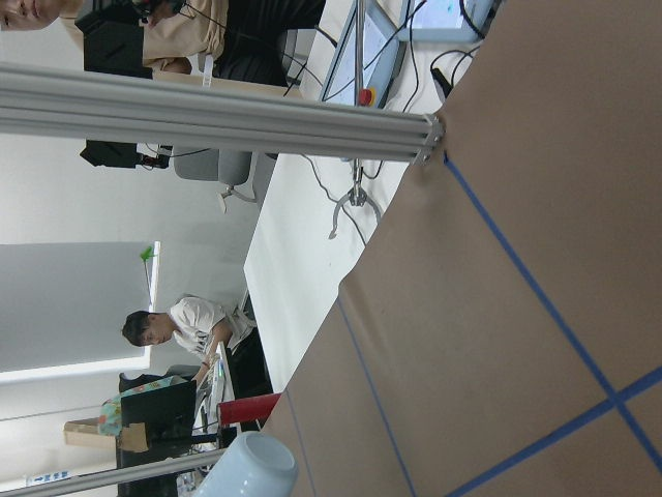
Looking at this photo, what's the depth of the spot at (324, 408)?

about 1.013 m

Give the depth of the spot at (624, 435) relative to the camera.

about 0.431 m

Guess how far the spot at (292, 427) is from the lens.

about 1.189 m

